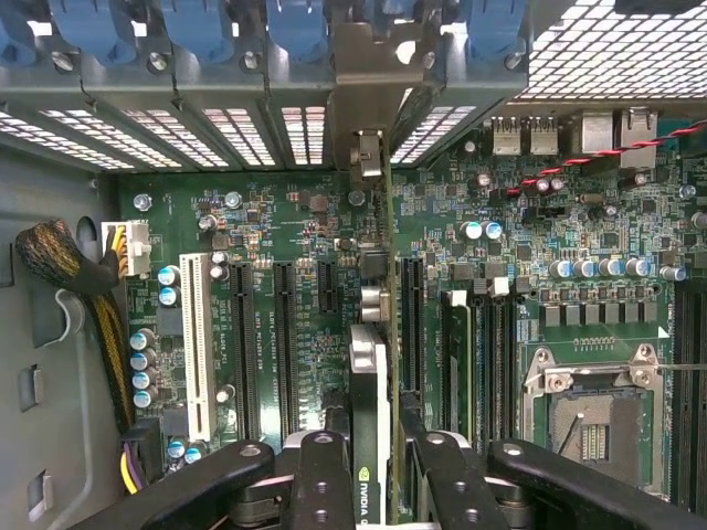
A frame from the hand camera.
Query: Between the surface at x=461, y=469 and the surface at x=546, y=129, what's the distance?
a) 0.165 m b) 0.082 m
Result: a
Query: Between the gpu at pixel x=370, y=377 and the green motherboard at pixel x=299, y=221, what's the distance?
a) 0.101 m b) 0.055 m c) 0.185 m d) 0.030 m
Result: a
Query: Between the CPU socket at pixel x=597, y=420 and the surface at x=462, y=357, what's the distance?
a) 0.058 m b) 0.088 m c) 0.038 m d) 0.133 m
Result: b
Query: Between the surface at x=268, y=479 and the surface at x=243, y=142, what's the distance?
a) 0.229 m b) 0.109 m
Result: b
Query: Between the surface at x=358, y=195 and the surface at x=123, y=354, what's the distance?
a) 0.131 m b) 0.076 m c) 0.044 m d) 0.026 m
Result: a
Query: Does the green motherboard at pixel x=299, y=221 fall at a range of less than 0.4 m from the camera?
a) Yes b) No
Result: a
